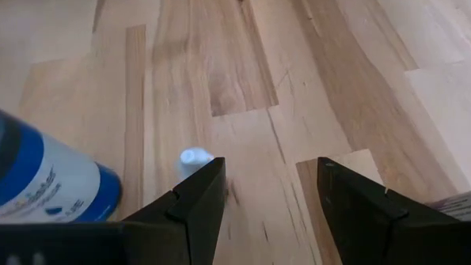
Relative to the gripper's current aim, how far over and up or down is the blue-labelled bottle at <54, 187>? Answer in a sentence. The offset is 0.086 metres to the left and 0.002 metres down.
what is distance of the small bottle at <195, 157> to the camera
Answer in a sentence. I'd say 0.146 metres.
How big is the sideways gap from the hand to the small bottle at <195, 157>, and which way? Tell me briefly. From here, 0.042 metres to the left.
